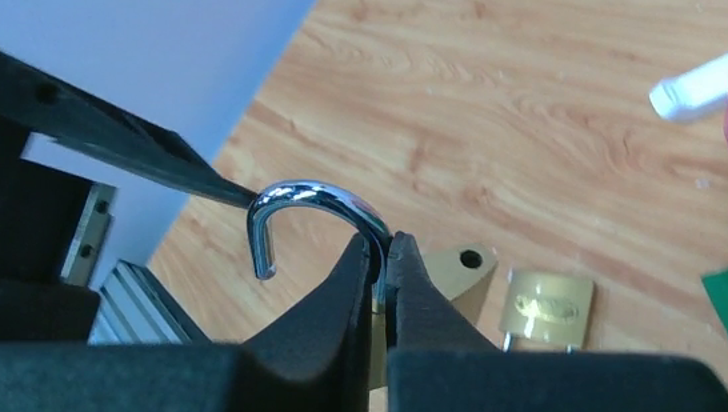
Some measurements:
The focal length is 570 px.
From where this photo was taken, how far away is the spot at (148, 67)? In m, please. about 0.751 metres
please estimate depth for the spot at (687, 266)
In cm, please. about 38.9 centimetres
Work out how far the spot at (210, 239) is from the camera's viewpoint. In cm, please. about 73.6 centimetres
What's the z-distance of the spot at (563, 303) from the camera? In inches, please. about 16.3 inches
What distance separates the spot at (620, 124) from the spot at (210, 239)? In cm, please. about 50.2 centimetres
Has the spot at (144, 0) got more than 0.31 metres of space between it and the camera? yes
